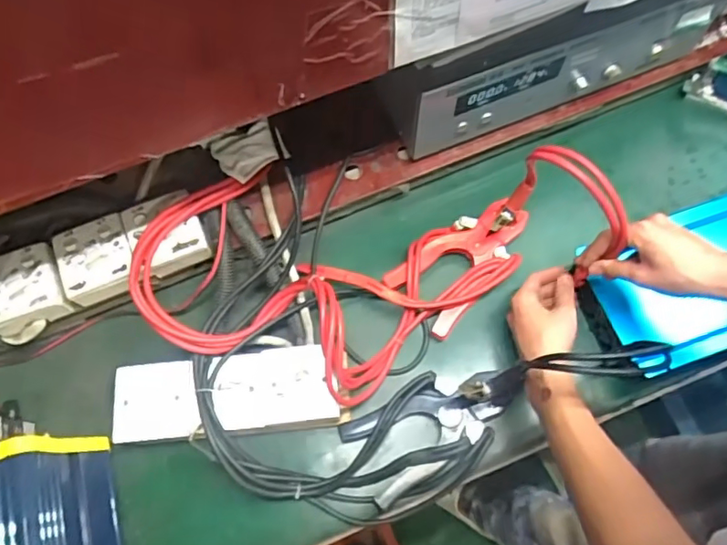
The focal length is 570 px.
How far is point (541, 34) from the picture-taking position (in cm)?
63.5

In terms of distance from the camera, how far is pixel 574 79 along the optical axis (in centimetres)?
74.7

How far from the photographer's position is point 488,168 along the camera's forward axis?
825 mm

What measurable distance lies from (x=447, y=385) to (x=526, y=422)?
0.11 meters

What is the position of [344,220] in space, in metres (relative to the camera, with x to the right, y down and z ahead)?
(-0.027, -0.074, 0.803)

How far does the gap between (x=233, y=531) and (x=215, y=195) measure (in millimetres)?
400

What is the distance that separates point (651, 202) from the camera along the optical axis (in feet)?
2.69

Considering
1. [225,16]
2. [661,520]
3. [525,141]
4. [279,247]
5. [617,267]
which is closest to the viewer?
[225,16]

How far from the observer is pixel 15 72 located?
37.5 centimetres

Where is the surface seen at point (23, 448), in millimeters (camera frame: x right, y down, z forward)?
(-331, 172, 549)

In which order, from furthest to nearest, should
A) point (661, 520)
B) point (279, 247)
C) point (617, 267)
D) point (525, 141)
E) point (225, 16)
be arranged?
point (525, 141)
point (279, 247)
point (617, 267)
point (661, 520)
point (225, 16)

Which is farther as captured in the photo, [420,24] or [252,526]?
[252,526]

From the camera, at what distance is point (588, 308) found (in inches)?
28.60

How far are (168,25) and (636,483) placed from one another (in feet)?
1.73

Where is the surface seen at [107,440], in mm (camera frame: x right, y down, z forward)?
(-293, 192, 646)

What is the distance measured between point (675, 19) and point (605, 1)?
0.22 meters

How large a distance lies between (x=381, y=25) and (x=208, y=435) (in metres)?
0.46

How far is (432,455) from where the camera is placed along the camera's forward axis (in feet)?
2.16

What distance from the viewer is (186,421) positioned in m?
0.64

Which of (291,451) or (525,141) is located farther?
(525,141)

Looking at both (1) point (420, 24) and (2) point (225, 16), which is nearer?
(2) point (225, 16)

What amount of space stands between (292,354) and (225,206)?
0.20 m

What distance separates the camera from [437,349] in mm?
741
